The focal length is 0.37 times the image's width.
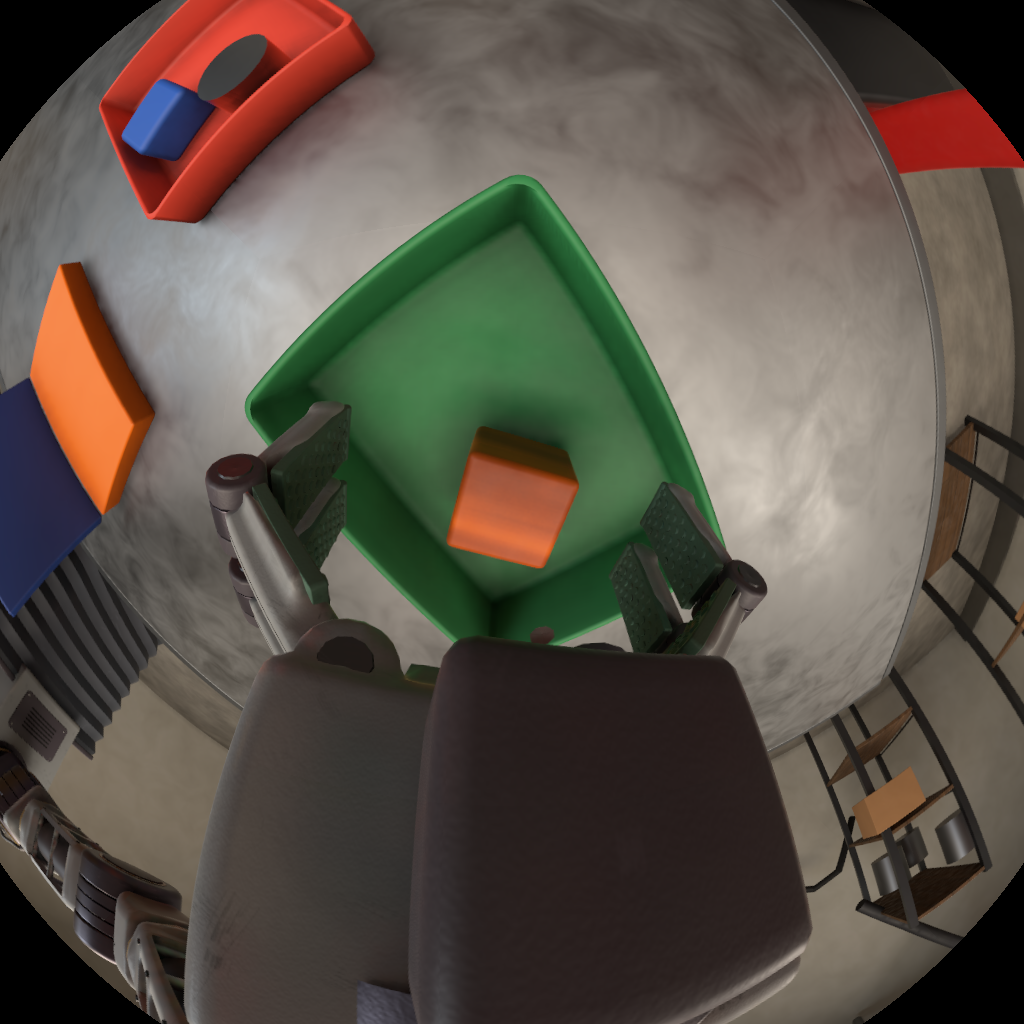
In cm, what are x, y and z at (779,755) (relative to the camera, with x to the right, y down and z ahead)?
(288.3, 262.4, 269.1)

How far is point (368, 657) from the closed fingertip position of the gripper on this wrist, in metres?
0.094

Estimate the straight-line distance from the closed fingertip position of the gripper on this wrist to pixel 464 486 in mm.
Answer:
53

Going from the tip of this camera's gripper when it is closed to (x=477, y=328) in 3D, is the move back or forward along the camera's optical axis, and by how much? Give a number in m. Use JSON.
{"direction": "forward", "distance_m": 0.055}

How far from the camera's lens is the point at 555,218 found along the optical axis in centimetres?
11.1

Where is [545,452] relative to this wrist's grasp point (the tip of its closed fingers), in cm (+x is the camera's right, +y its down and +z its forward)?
(2.4, -2.9, 7.1)

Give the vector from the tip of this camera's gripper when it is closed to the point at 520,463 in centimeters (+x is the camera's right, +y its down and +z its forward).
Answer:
(0.9, -2.0, 4.6)

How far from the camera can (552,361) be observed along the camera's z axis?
7.87 inches

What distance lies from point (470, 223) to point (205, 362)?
219mm

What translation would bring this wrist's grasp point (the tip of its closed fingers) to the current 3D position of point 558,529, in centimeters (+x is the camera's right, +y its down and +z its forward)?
(3.0, 1.3, 6.1)

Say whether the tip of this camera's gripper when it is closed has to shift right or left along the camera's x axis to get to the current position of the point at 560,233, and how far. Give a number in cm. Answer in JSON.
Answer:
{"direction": "right", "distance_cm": 2.4}

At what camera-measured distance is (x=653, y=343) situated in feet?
0.645

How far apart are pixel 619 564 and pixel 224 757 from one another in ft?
16.631

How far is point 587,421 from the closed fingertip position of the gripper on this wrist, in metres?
0.108

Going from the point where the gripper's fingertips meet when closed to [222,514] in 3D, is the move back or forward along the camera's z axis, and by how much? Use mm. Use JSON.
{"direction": "back", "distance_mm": 69}

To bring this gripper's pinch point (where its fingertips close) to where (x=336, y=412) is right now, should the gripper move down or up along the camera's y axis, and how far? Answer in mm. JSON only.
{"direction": "up", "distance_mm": 27}

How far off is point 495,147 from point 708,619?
243 mm

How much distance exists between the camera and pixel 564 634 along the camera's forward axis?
8.65 inches

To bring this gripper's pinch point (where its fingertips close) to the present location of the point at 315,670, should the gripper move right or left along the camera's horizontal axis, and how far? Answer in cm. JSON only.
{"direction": "left", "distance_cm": 2.0}

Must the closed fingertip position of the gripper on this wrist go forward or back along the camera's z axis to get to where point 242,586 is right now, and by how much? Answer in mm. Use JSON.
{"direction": "back", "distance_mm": 56}
